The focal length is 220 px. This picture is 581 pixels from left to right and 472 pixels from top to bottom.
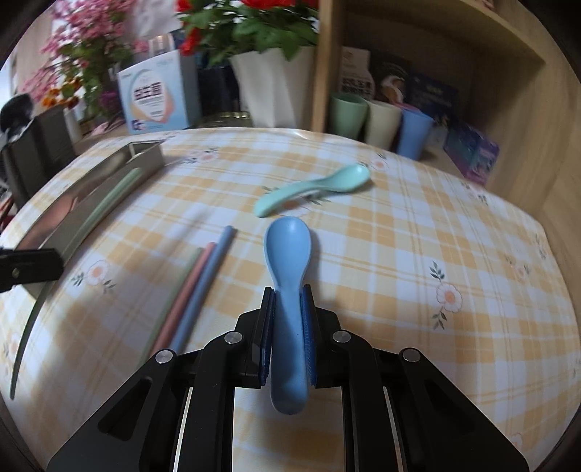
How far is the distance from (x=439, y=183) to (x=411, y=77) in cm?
33.2

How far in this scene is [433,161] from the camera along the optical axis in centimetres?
42.1

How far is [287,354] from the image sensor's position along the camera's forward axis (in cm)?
9.9

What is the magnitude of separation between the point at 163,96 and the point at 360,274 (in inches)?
24.97

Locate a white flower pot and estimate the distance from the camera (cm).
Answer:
(272, 87), 31.9 cm

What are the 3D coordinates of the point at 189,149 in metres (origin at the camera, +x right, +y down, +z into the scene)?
(-0.170, -0.160, 0.342)

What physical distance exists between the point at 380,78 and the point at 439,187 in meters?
0.318

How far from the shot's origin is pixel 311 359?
0.073 m

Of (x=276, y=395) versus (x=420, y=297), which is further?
(x=420, y=297)

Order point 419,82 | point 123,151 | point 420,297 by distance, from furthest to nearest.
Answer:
point 419,82, point 123,151, point 420,297

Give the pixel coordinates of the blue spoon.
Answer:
(289,261)

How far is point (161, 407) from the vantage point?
44 millimetres

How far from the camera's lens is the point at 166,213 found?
0.216 metres

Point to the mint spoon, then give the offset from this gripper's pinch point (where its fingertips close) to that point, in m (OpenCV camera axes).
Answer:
(348, 179), offset (0.071, -0.108, 0.119)

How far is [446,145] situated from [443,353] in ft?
2.036

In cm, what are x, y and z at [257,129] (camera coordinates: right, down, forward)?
(-5.5, -21.2, 38.5)

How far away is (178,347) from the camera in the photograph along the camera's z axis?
120mm

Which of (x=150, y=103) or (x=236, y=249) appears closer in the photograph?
(x=236, y=249)

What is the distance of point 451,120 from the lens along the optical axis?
17.29 inches

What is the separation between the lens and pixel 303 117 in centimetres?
37.8

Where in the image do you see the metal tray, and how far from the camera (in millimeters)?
(109, 182), 201 millimeters
